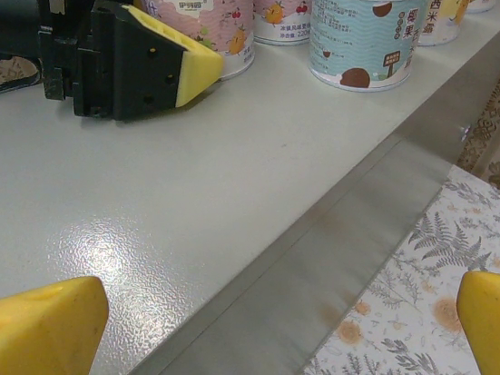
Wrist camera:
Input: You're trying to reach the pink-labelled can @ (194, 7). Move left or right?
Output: Looks like left.
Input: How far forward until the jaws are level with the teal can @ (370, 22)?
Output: It's 14.7 cm.
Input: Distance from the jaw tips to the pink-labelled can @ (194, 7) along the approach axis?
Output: Still 15.2 cm.
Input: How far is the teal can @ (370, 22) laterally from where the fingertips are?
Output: 5.3 cm right to line up with the teal can @ (370, 22).
